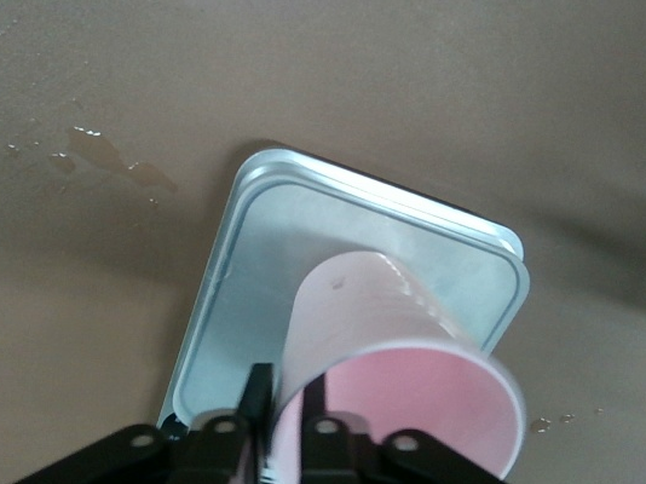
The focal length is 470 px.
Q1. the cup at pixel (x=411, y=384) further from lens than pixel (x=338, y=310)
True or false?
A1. True.

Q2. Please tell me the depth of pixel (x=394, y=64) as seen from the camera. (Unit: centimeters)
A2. 21.0 centimeters, roughly.

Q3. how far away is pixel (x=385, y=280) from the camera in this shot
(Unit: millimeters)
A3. Roughly 185 millimeters from the viewpoint.

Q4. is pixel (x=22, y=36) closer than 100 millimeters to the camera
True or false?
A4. False.

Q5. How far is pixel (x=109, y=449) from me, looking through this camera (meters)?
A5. Somewhere near 0.109 meters.

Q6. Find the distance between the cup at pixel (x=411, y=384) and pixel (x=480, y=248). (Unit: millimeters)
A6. I'd say 69 millimeters.

